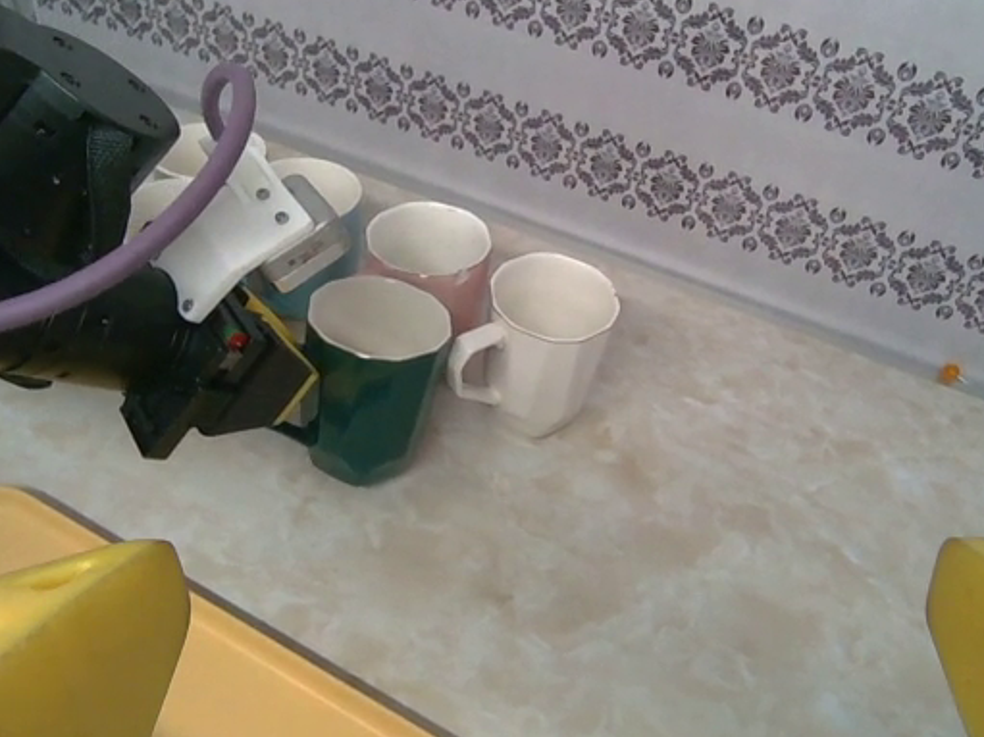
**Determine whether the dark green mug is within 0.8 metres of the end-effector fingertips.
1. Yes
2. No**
1.

